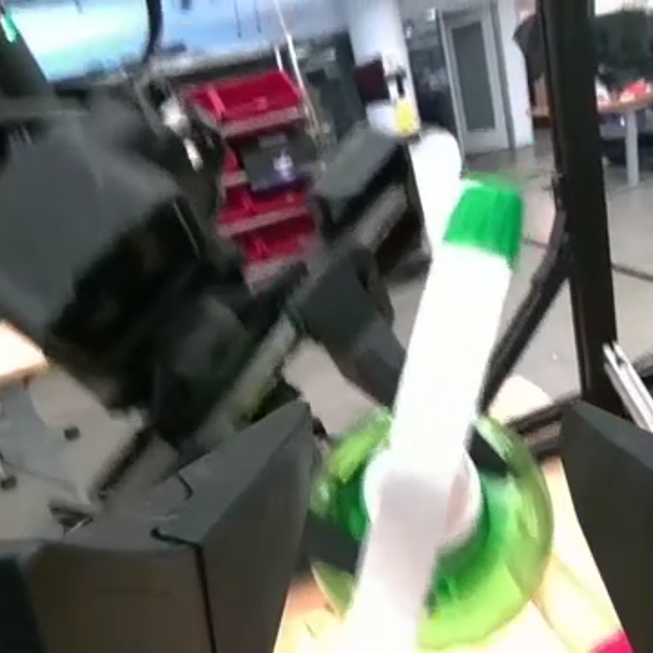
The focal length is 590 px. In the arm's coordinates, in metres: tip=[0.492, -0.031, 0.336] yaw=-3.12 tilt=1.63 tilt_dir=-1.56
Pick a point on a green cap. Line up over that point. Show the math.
Green cap: pixel (485, 225)
Spot straight below the gripper: (441, 434)
Offset right in the image ≈ 0.016 m
Offset up in the image ≈ 0.010 m
Image right, in the arm's axes = (cos(yaw), sin(yaw)) = (cos(-3.12), sin(-3.12)) = (-1.000, -0.022)
Image up, in the arm's axes = (-sin(yaw), cos(yaw)) = (0.022, -1.000)
Move = offset right × image right + offset up × image up = 0.016 × (-1.000, -0.022) + 0.010 × (0.022, -1.000) = (-0.016, -0.010) m
Target = tip + move = (0.492, -0.031) + (-0.016, -0.010) = (0.476, -0.041) m
Length of the move = √((-0.016)² + (-0.010)²) = 0.019 m
Already lined up (within 0.02 m)? 0.019 < 0.02, so yes
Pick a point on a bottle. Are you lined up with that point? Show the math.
Bottle: pixel (477, 572)
Spot straight below the gripper: (441, 434)
Offset right in the image ≈ 0.000 m
Offset up in the image ≈ 0.038 m (as if seen from straight overhead; perspective puts the point's pixel below the landing spot)
Image right, in the arm's axes = (cos(yaw), sin(yaw)) = (cos(-3.12), sin(-3.12)) = (-1.000, -0.022)
Image up, in the arm's axes = (-sin(yaw), cos(yaw)) = (0.022, -1.000)
Move = offset right × image right + offset up × image up = 0.000 × (-1.000, -0.022) + 0.038 × (0.022, -1.000) = (0.001, -0.038) m
Target = tip + move = (0.492, -0.031) + (0.001, -0.038) = (0.493, -0.069) m
Length of the move = √(0.001² + (-0.038)²) = 0.038 m
Lined up (within 0.02 m)? 0.038 ≥ 0.02, so no
